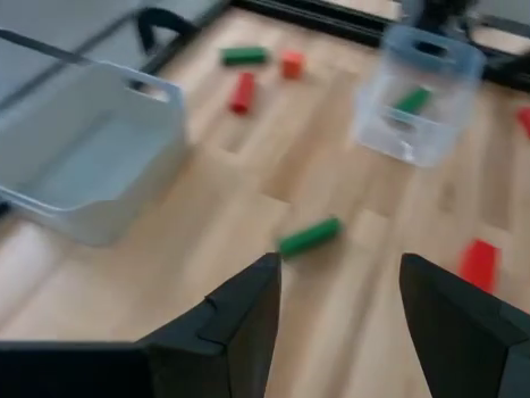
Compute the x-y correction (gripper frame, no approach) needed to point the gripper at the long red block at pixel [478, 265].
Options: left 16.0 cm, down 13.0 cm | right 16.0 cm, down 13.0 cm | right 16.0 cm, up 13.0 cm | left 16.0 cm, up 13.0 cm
right 16.0 cm, down 13.0 cm
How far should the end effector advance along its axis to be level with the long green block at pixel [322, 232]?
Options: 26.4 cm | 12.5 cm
26.4 cm
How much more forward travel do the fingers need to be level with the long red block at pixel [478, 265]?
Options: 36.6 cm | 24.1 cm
24.1 cm
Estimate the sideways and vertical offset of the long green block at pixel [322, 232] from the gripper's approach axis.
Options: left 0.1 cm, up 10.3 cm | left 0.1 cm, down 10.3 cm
left 0.1 cm, down 10.3 cm
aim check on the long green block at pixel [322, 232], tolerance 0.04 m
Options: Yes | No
No
